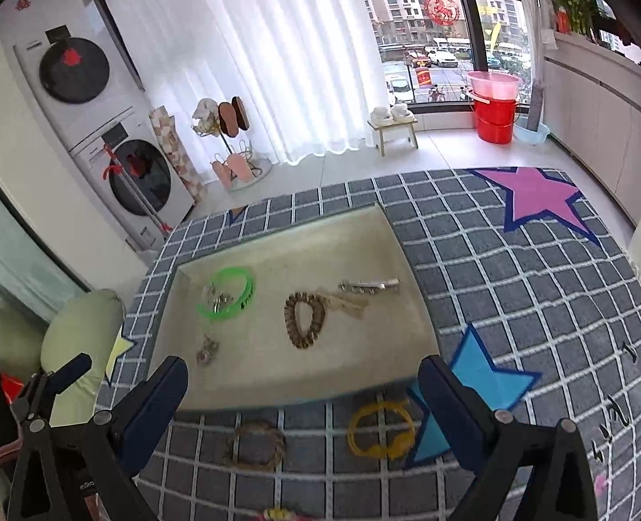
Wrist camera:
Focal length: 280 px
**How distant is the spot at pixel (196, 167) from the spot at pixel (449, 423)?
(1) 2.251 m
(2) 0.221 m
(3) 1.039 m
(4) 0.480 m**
(1) 2.251 m

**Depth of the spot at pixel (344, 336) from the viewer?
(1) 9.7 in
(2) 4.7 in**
(1) 9.7 in

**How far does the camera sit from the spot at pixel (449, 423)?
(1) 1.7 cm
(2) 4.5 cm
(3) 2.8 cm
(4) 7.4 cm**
(4) 7.4 cm

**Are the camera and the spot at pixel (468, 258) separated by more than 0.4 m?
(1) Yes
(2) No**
(2) No

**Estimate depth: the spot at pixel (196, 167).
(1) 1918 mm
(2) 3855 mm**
(1) 1918 mm

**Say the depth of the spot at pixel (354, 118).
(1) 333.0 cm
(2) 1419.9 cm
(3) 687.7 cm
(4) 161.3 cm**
(4) 161.3 cm

